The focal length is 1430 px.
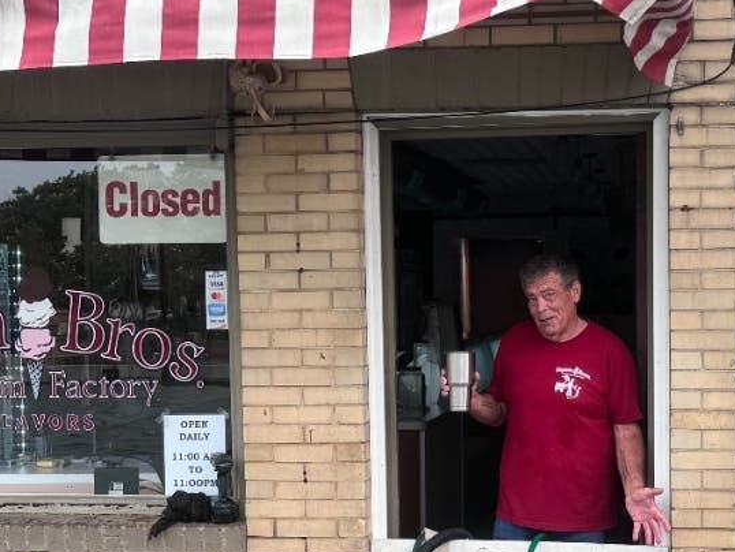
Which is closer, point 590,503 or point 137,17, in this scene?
point 137,17

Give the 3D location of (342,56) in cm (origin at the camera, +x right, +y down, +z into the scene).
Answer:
(-8, -67, 443)

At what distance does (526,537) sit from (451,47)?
1.86 m

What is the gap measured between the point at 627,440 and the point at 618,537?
0.62 metres

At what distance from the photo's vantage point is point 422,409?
5765mm

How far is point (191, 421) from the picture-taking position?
5.72 m

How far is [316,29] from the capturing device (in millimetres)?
4344

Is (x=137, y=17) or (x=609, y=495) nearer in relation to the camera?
(x=137, y=17)

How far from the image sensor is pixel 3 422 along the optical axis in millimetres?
5924

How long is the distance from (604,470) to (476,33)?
1693 millimetres

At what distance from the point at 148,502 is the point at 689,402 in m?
2.17

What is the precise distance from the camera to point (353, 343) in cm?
531

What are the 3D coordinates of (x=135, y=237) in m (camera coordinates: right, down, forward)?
(-0.92, -0.15, 5.74)

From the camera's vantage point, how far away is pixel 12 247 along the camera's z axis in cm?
588

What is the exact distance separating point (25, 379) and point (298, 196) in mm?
1461

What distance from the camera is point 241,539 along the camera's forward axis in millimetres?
5374

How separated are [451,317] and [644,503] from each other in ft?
5.49

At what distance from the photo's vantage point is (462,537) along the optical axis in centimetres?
526

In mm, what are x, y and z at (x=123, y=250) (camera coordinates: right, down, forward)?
(-971, -97, 5771)

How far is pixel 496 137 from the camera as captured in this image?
18.1ft
